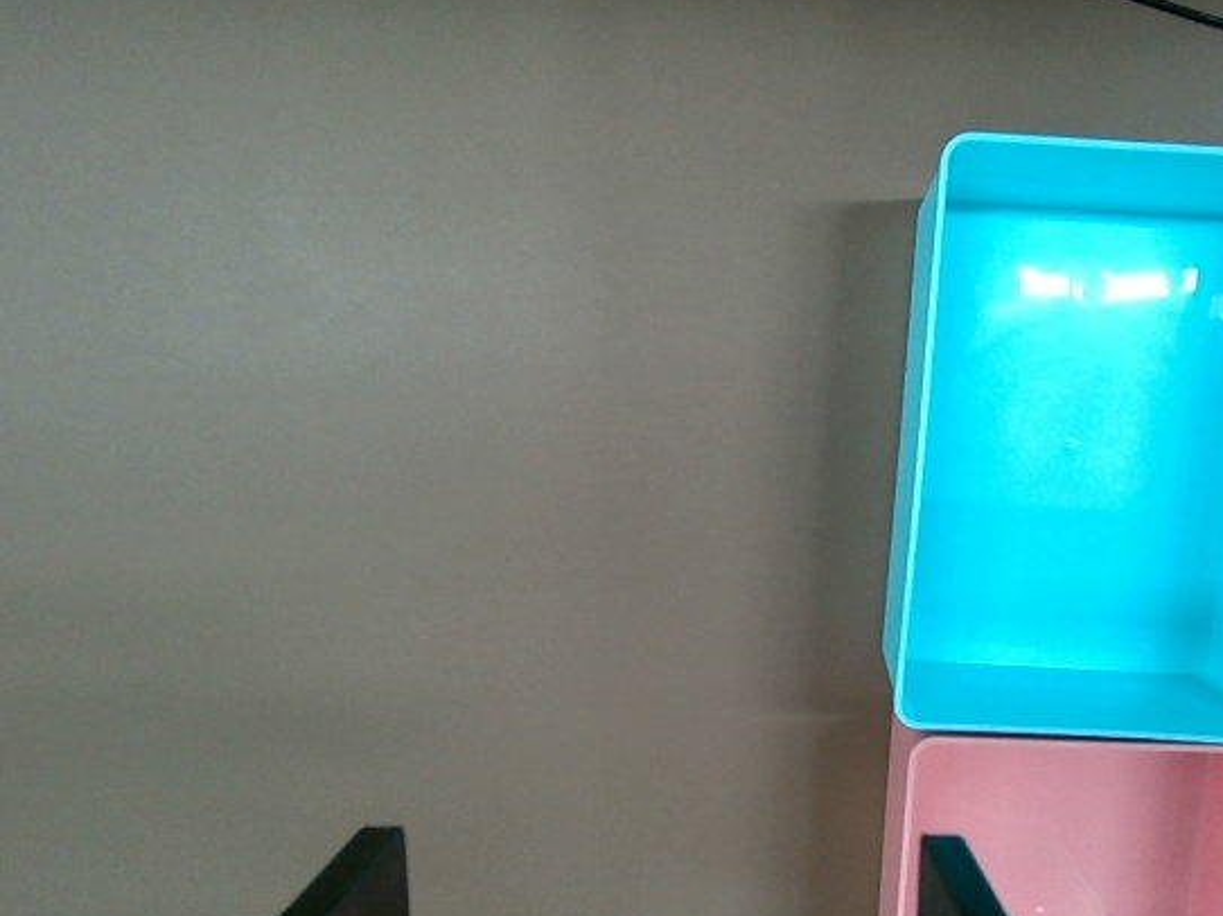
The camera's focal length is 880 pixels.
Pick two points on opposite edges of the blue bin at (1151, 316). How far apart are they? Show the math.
Actual size ≈ 32.4 cm
Opposite edges: (1117, 735), (1165, 144)
Size in pixels = sqrt((1165 - 1117)^2 + (735 - 144)^2) = 593 px
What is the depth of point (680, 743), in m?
0.60
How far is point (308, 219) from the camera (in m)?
0.55
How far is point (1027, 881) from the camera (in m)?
0.61
